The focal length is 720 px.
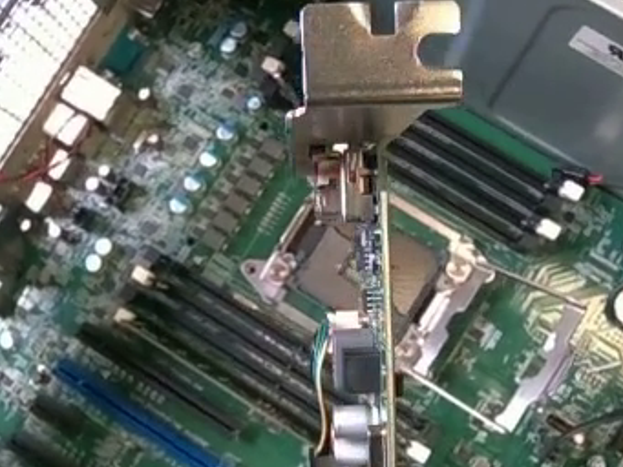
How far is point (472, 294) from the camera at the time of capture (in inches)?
12.80

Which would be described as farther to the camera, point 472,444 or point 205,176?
point 205,176

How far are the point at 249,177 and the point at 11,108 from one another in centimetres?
10.9

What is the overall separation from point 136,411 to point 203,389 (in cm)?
3.3

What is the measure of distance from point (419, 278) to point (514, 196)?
0.058 meters

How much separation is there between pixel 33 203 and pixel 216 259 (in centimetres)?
9.1

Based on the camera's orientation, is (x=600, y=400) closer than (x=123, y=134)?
Yes

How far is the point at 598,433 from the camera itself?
0.325 meters

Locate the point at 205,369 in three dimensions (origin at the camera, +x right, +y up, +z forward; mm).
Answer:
(-47, -61, 316)

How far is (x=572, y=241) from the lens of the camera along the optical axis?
33.7 cm

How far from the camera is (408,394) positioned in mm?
332

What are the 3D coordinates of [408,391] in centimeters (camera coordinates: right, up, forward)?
(4.5, -7.3, 33.2)

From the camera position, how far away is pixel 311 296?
13.32 inches

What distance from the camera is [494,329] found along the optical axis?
334 millimetres

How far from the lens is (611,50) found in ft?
0.769

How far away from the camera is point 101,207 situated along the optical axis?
0.351 meters
